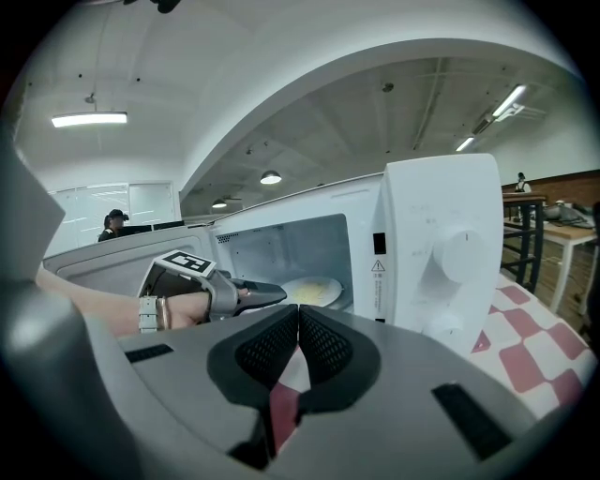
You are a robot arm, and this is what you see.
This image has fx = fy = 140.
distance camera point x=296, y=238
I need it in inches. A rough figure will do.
Maybe 19 inches.
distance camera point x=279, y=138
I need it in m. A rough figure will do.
Its depth is about 3.24 meters.
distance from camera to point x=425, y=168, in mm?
The depth is 80 millimeters.
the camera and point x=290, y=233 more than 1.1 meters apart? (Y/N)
N
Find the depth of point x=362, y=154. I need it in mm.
Its depth is about 4500 millimeters.
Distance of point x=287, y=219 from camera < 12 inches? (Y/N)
Y
